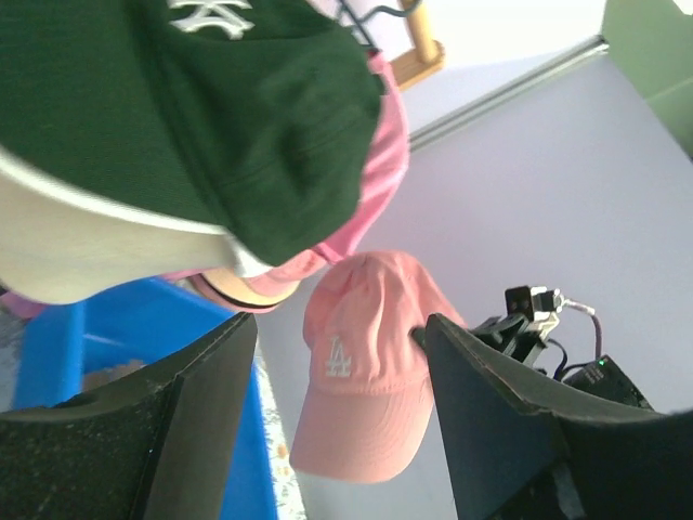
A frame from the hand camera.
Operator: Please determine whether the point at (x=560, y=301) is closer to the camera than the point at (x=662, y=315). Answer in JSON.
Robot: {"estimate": true}
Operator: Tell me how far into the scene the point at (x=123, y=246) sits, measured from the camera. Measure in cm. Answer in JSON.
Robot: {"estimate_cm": 23.2}
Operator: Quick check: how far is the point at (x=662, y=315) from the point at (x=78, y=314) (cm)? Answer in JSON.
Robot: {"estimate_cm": 89.0}
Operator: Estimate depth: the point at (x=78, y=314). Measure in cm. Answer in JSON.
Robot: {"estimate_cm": 41.3}
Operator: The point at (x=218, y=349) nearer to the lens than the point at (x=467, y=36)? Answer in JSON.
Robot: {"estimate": true}
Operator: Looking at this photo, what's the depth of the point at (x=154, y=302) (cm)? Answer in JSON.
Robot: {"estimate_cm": 55.7}
